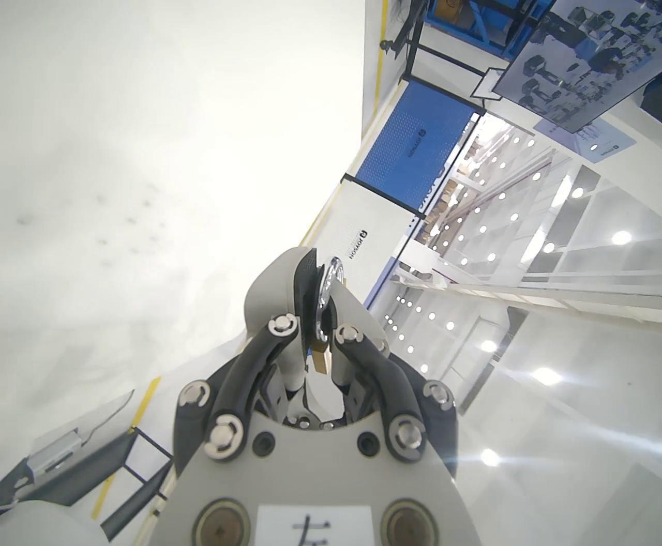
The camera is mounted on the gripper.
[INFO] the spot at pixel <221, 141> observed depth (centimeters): 22.3
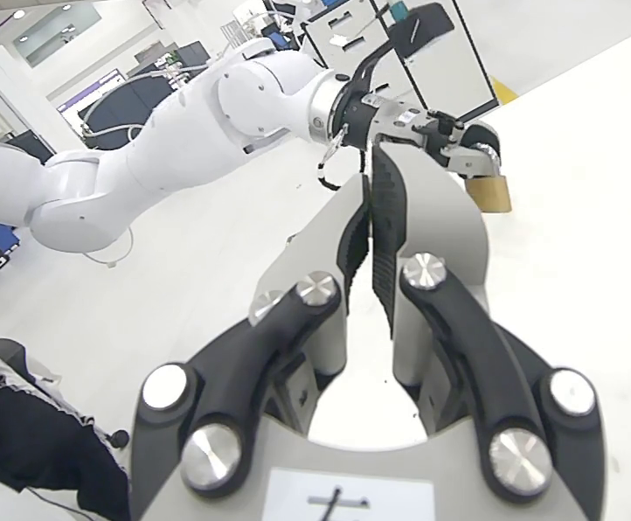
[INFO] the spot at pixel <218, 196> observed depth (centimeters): 380.0
